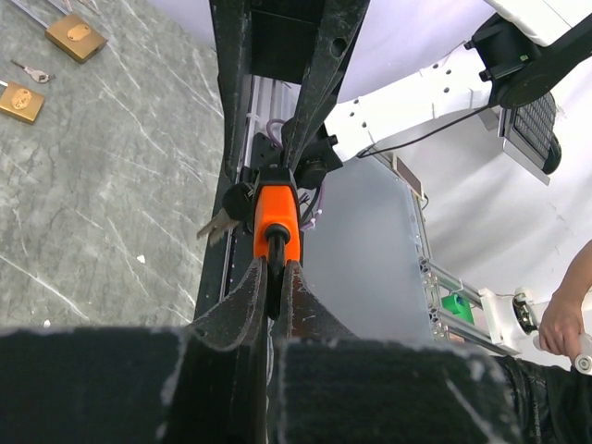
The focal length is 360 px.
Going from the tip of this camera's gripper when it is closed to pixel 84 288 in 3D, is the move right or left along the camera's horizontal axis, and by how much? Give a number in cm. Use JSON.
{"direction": "left", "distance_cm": 19.2}

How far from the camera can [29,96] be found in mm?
365

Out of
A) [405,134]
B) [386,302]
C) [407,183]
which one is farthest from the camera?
[407,183]

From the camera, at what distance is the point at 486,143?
3.312 ft

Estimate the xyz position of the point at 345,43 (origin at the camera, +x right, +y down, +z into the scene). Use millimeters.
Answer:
(25, -88, 174)

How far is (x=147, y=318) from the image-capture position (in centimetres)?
36.8

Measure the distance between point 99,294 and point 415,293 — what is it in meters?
0.63

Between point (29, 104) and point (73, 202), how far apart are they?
108mm

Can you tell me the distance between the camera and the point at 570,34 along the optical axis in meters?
0.34

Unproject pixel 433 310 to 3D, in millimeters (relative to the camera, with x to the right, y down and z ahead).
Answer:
(302, 187, 787)

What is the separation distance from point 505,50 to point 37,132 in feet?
1.65

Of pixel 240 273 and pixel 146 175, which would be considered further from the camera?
pixel 240 273

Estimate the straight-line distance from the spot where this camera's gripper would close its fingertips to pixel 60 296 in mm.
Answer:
272

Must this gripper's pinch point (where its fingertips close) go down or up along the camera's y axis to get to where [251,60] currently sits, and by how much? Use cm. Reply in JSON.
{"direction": "up", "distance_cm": 11.6}

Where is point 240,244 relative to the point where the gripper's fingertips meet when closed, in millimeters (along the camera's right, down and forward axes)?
(-67, 10, 344)

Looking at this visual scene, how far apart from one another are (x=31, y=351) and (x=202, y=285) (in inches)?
16.18

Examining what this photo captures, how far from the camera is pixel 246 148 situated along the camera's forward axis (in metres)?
0.59

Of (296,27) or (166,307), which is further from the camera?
(166,307)

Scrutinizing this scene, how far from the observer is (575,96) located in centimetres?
89.1

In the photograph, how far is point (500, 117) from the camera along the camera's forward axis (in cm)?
59.0

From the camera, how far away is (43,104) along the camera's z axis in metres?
0.38

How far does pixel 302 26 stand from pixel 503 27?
314 mm

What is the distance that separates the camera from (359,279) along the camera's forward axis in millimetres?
652

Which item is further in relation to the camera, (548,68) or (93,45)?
(93,45)

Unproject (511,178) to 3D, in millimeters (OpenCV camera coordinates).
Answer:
(683, -143, 1130)

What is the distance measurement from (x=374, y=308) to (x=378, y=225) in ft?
0.69

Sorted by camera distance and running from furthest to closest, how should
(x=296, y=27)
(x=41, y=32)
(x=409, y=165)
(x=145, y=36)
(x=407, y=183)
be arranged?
(x=409, y=165), (x=407, y=183), (x=145, y=36), (x=41, y=32), (x=296, y=27)
